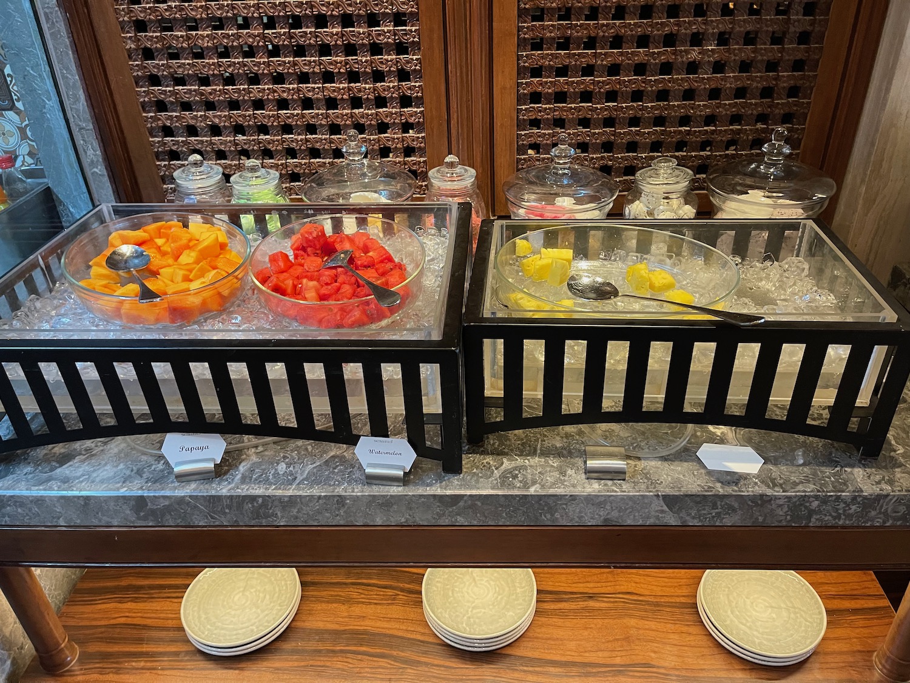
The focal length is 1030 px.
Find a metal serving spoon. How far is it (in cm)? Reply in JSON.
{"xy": [610, 291], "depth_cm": 133.7}
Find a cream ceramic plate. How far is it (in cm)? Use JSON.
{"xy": [764, 611], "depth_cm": 157.3}
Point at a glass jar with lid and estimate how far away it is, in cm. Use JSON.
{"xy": [769, 186], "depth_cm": 158.7}
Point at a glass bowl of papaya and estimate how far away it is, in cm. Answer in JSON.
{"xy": [170, 271], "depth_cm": 136.0}
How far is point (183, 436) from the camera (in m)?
1.360
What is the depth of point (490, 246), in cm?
141.2
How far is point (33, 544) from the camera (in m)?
1.393
